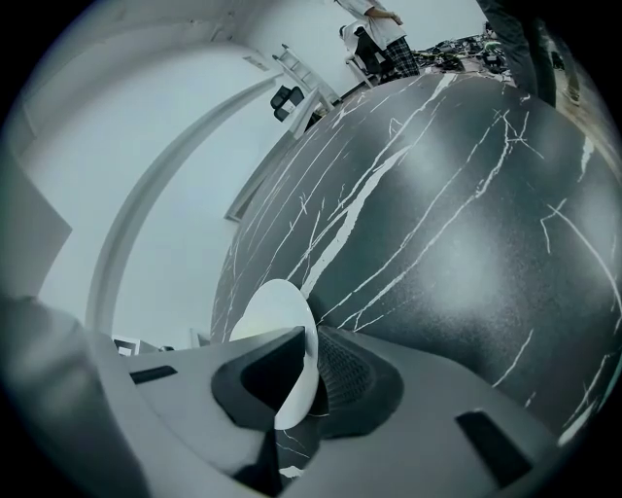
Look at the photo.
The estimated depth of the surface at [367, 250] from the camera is 106 millimetres.
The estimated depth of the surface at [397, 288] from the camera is 80 millimetres.
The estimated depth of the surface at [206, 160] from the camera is 1123 millimetres.
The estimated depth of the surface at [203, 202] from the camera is 1075 millimetres.
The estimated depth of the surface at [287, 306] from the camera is 139 millimetres.
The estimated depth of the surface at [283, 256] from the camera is 193 millimetres.
